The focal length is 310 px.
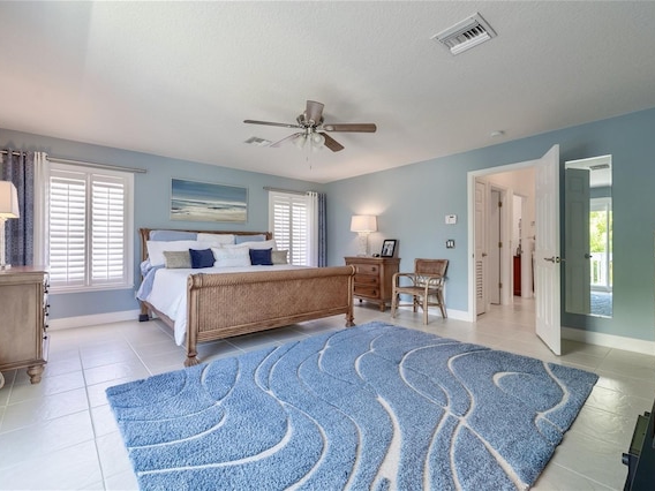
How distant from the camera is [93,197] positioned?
13.9ft

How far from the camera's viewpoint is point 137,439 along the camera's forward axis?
166 centimetres

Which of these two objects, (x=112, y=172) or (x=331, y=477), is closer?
(x=331, y=477)

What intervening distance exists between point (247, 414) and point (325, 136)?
2408mm

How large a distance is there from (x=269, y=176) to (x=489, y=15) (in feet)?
15.1

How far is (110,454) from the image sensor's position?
1.60 meters

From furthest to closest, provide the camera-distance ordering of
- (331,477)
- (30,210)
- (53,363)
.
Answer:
(30,210) → (53,363) → (331,477)

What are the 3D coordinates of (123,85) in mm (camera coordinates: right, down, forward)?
(-1693, -1334, 2647)

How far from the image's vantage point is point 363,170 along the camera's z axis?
5.57 meters

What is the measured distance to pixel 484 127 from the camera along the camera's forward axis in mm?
3471

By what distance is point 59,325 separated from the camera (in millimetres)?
3987

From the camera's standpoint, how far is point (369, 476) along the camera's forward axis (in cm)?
136

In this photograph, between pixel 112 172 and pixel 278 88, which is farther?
pixel 112 172

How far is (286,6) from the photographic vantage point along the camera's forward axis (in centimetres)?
174

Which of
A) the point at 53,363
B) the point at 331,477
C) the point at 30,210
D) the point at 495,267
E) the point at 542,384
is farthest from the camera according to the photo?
the point at 495,267

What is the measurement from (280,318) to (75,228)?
2993mm

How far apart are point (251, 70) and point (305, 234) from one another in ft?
13.7

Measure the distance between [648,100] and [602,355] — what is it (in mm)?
2447

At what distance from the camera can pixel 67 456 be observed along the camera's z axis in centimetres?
159

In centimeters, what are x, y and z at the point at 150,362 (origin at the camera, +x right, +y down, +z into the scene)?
(-160, 106, 287)

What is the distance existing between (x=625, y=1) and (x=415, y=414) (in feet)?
8.60

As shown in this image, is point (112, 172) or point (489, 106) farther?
point (112, 172)

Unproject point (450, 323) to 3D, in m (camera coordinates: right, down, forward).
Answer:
(1.71, 1.08, 4.26)
